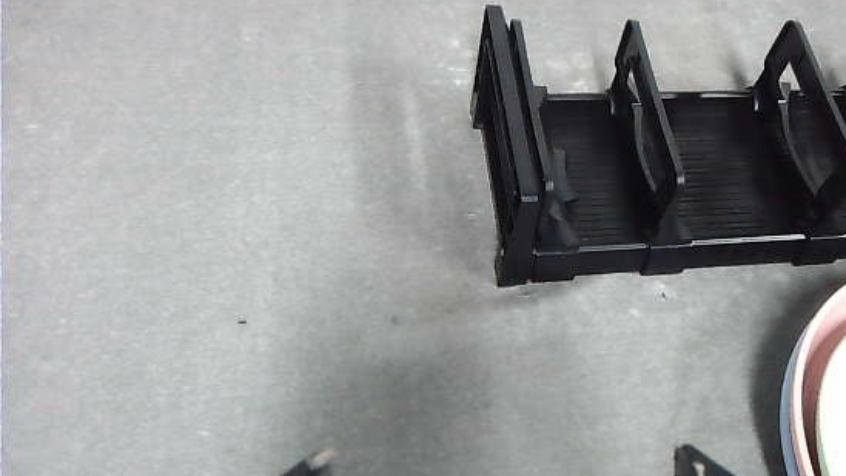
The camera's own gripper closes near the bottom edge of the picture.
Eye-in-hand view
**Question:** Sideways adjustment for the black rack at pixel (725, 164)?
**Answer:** Right: 13.1 cm

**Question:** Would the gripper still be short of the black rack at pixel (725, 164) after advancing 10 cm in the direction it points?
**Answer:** Yes

